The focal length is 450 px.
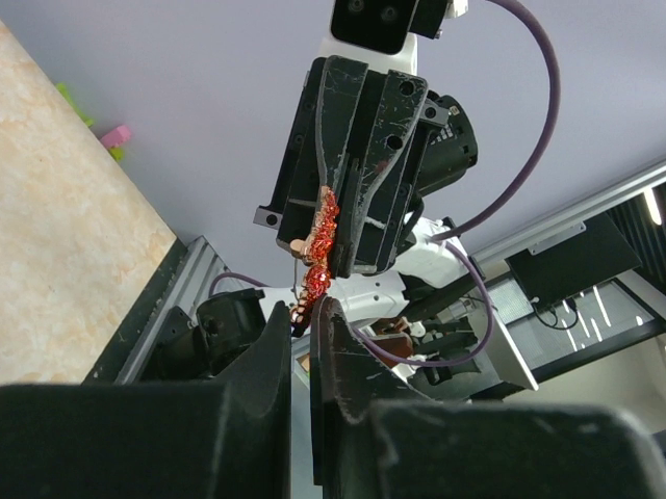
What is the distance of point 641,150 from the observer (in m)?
0.772

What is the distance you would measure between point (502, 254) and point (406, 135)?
673 mm

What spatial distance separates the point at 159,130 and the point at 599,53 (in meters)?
0.704

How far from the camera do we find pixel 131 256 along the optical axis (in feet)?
1.988

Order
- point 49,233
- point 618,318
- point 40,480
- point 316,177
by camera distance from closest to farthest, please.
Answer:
1. point 40,480
2. point 316,177
3. point 49,233
4. point 618,318

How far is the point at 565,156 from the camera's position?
774 millimetres

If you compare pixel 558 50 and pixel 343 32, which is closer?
pixel 343 32

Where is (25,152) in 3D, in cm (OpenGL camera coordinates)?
(-36.7, 11.6, -51.3)

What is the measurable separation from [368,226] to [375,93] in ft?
0.219

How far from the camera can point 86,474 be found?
3.1 cm

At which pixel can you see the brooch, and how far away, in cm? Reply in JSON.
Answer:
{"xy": [323, 233], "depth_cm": 16.1}

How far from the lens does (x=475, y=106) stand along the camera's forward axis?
732 millimetres

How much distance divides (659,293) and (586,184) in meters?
4.197

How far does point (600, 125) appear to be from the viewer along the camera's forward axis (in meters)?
0.752

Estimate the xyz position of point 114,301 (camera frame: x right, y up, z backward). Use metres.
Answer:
(-0.265, -0.064, -0.532)

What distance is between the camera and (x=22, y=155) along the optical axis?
0.505 meters

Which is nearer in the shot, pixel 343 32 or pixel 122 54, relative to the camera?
pixel 343 32

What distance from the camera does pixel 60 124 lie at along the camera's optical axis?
0.600 metres
